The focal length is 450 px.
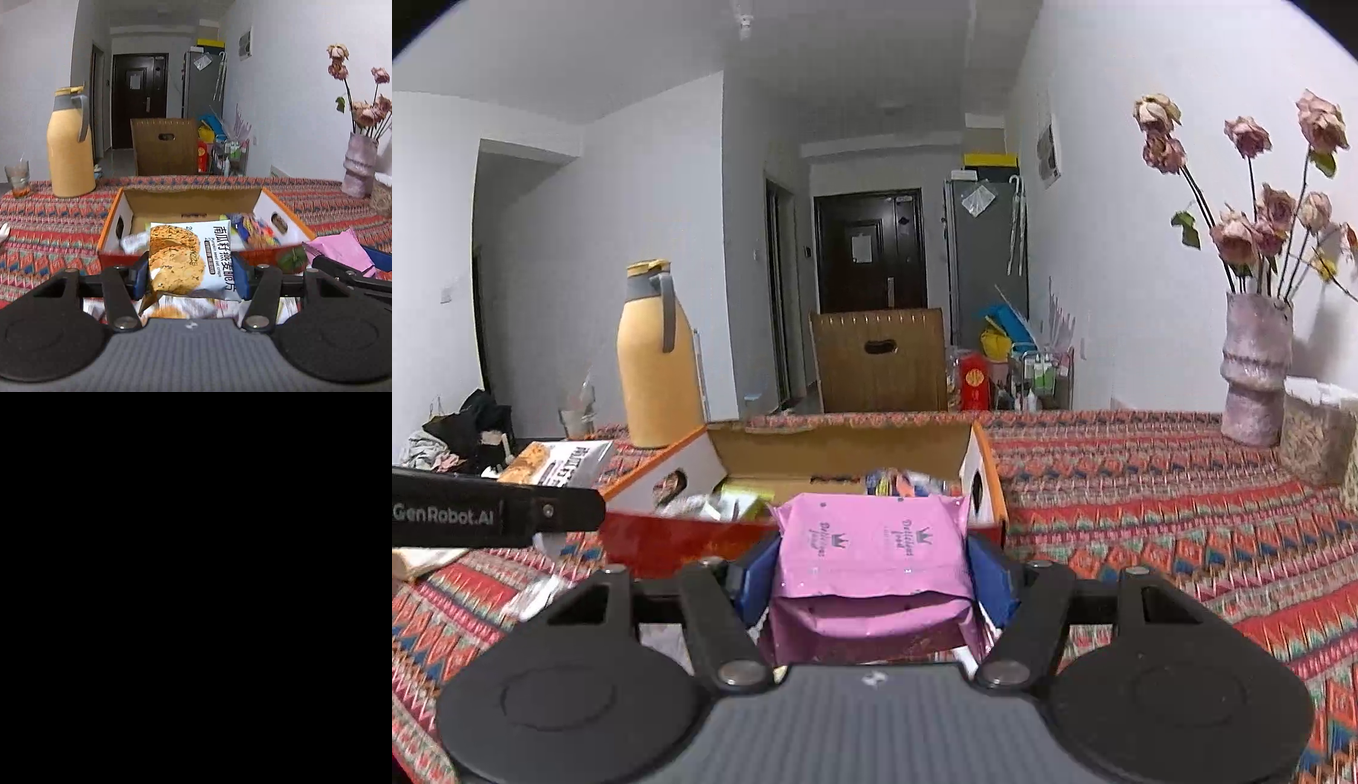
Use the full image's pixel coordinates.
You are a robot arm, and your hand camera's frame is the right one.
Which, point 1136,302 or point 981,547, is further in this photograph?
point 1136,302

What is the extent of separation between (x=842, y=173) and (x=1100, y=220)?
3705mm

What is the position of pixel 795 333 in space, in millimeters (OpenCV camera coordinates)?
(-767, -975, 4152)

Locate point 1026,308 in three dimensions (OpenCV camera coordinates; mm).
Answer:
(1046, -894, 2948)

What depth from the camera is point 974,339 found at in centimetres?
304.1

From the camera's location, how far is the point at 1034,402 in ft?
6.818

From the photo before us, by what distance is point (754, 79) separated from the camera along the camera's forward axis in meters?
2.535

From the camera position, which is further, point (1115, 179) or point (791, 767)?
point (1115, 179)

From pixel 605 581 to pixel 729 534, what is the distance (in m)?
0.227

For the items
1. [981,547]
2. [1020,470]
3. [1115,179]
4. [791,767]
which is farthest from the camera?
[1115,179]

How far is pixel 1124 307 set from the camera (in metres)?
1.331

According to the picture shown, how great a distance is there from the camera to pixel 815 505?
14.3 centimetres

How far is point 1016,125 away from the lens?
2528mm

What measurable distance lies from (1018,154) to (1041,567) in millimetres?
3376

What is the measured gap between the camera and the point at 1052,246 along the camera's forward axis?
7.159 feet

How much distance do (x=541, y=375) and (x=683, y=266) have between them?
1703mm

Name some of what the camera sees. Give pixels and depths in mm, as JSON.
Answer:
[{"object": "pink snack packet", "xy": [875, 554], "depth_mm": 127}]

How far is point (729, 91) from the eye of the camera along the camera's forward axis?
2.342m
